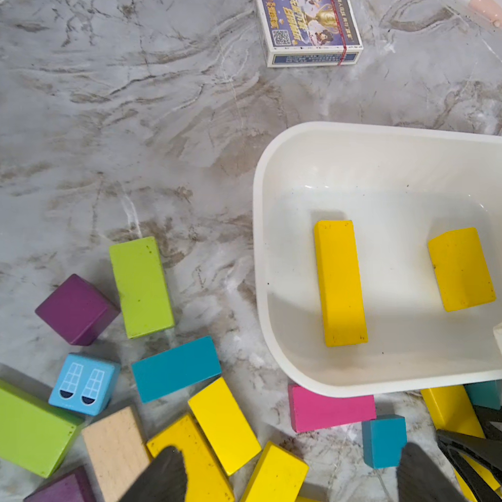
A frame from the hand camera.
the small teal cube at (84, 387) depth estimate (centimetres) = 20
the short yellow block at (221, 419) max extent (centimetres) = 5
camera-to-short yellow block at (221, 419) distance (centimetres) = 21
